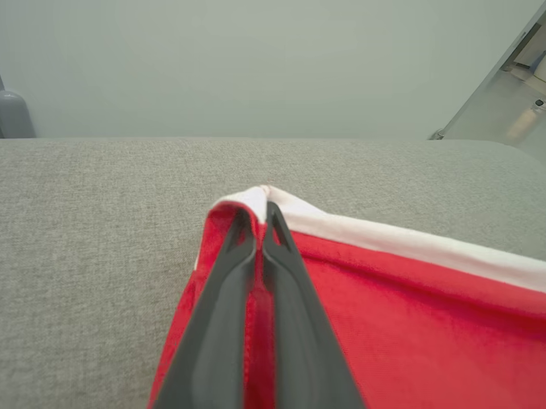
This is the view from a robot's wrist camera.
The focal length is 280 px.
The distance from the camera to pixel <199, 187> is 18cm.
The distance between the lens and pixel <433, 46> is 54cm.
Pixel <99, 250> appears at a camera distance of 12cm.
